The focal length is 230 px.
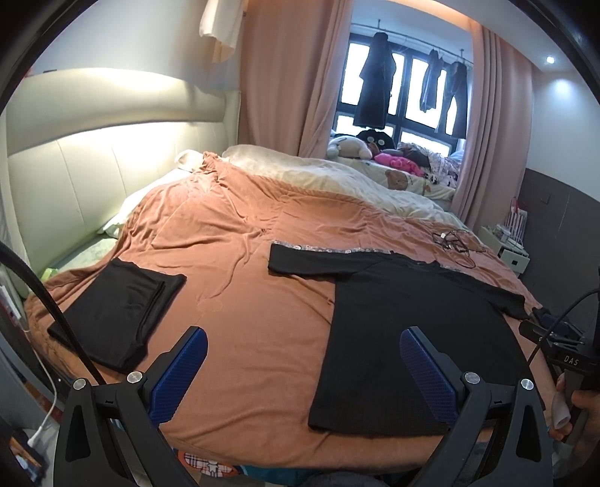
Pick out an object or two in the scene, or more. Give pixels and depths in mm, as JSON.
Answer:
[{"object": "T-shirt", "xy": [389, 331], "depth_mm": 447}, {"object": "folded black garment", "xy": [116, 311], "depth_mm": 333}]

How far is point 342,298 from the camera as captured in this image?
0.53m

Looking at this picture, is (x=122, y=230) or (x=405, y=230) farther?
(x=405, y=230)

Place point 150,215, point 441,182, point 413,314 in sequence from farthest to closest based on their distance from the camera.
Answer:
point 441,182 > point 150,215 > point 413,314

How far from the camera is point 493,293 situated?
62.3 centimetres

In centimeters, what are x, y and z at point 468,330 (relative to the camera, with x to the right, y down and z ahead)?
(43.1, 18.4, 45.9)

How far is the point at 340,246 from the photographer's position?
0.77 metres

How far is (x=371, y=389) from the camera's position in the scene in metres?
0.31

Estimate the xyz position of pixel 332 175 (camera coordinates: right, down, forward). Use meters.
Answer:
(0.167, -0.439, 1.157)

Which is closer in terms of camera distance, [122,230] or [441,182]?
[122,230]

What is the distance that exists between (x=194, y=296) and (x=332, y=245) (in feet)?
1.56

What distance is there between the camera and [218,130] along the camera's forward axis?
126.2cm

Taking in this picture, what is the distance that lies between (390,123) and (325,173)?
149.7 centimetres

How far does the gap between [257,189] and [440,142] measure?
83.35 inches

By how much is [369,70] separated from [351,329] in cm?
200.1

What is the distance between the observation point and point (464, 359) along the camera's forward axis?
1.223 ft

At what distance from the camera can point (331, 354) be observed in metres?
0.38

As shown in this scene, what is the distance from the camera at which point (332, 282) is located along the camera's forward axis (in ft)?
1.91
